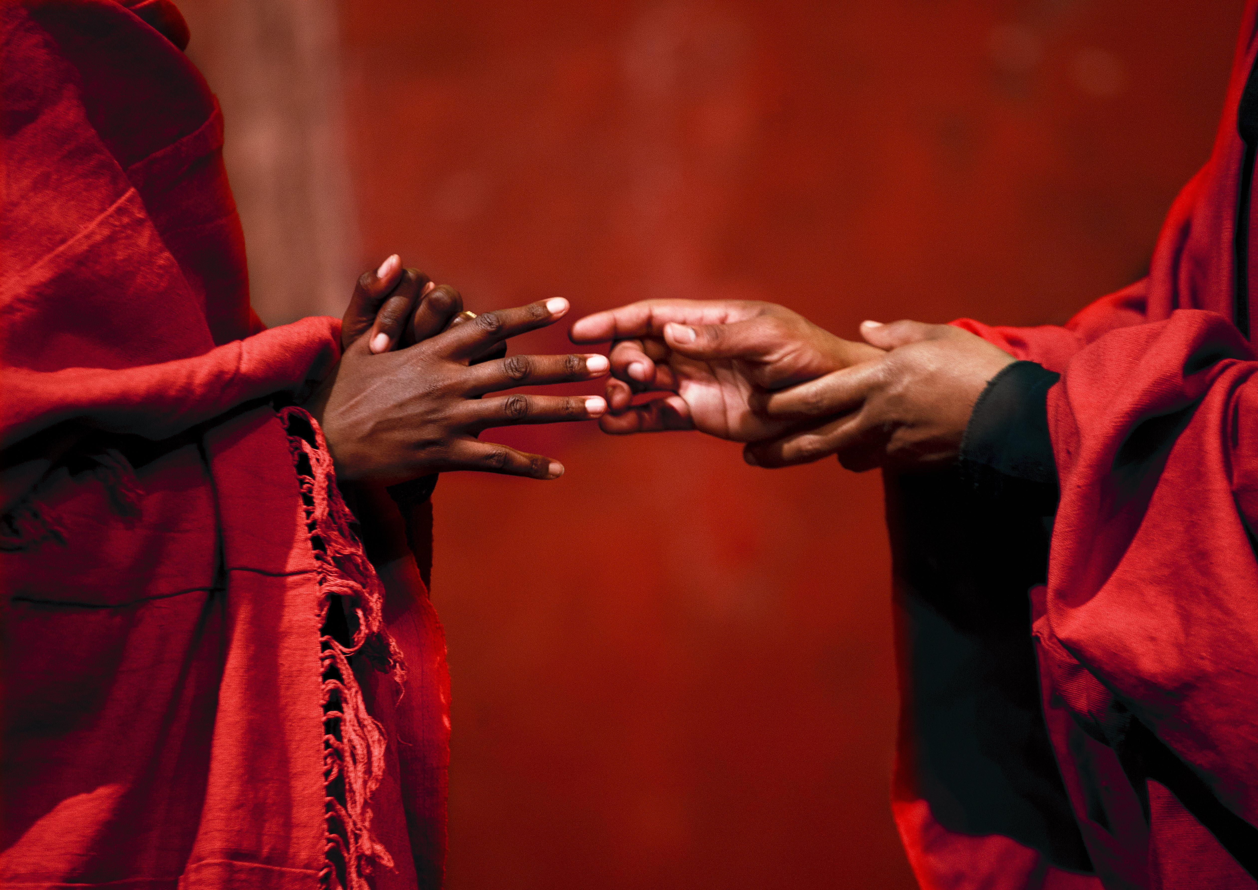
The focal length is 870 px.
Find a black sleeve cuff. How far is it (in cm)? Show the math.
Location: (1013, 439)
Endpoints: (1013, 500), (1014, 362)
Span in the image = √((1014 − 1013)² + (500 − 362)²) = 138 px
Actual span ≈ 8.5 cm
Depth = focal length × actual span / span in the image = 870 × 8.5 / 138 = 53.6 cm
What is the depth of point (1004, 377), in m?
0.54
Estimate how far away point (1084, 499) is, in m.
0.46
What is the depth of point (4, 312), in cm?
40.8
